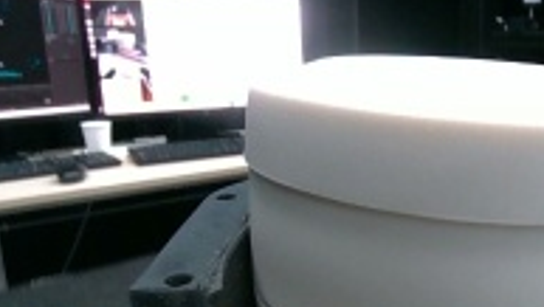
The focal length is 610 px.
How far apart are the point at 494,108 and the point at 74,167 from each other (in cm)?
173.1

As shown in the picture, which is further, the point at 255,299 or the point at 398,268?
the point at 255,299

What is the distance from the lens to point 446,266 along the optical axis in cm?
6.2

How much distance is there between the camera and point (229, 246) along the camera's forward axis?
85 mm

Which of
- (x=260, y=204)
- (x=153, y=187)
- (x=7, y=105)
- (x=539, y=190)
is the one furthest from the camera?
(x=7, y=105)

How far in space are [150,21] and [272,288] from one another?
2072 mm

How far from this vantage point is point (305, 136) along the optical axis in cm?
6.7

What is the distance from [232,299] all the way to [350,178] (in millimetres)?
27

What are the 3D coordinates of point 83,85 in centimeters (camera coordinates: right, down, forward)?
(-56.7, -20.4, 203.6)

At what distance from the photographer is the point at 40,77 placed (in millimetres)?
1968

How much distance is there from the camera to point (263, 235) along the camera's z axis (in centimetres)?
7.8

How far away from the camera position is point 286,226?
0.07 metres

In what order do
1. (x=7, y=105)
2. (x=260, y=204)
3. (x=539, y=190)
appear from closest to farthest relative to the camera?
(x=539, y=190) < (x=260, y=204) < (x=7, y=105)

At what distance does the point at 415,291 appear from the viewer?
0.209ft

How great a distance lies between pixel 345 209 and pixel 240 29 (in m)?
2.10

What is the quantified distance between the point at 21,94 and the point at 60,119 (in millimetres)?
133

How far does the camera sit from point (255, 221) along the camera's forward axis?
0.08 m

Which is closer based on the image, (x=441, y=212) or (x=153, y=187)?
(x=441, y=212)

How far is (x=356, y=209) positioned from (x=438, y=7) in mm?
1746

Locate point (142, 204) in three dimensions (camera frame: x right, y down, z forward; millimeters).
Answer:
(-368, 152, 1882)

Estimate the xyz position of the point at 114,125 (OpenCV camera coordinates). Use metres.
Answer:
(-0.504, -0.088, 2.148)

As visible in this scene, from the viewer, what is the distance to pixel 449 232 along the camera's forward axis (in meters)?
0.06
